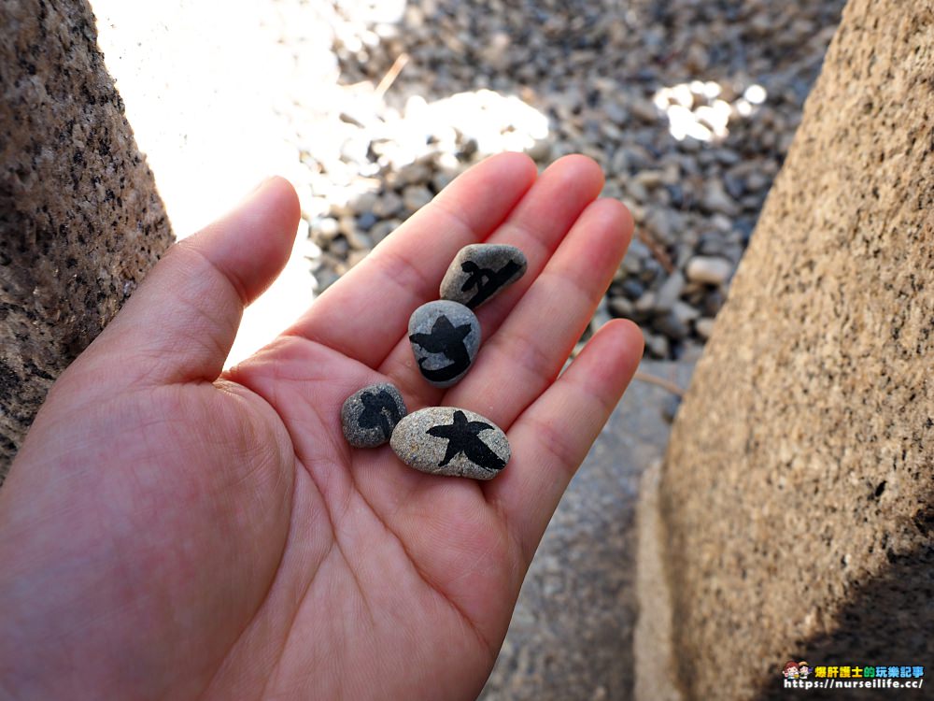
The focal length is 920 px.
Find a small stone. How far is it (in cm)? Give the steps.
Position in the image: (451, 443)
Opposite edges: (392, 434), (509, 452)
Apparent size = √((509 − 392)² + (452 − 434)²) = 118 px
Physical size ≈ 3.0 cm
Distance = focal length × physical size ÷ apparent size = 920 × 3.0 ÷ 118 = 23.4 cm
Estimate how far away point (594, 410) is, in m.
0.250
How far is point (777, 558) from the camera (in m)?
0.228
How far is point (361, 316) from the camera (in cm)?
26.1
